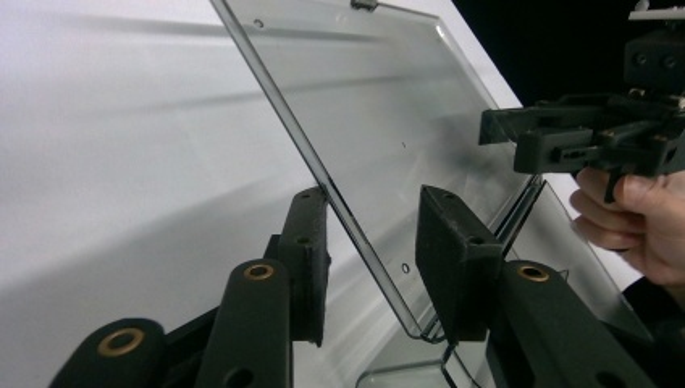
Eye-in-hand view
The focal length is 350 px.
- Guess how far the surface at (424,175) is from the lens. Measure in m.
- 0.220 m from the camera.
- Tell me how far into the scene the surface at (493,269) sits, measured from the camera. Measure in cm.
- 7.2 cm, roughly.
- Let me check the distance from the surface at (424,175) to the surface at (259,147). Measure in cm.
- It's about 11.3 cm.
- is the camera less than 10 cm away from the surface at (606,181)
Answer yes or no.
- no
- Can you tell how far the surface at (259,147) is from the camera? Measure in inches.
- About 5.8 in.
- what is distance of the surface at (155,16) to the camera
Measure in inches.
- It's about 5.6 in away.
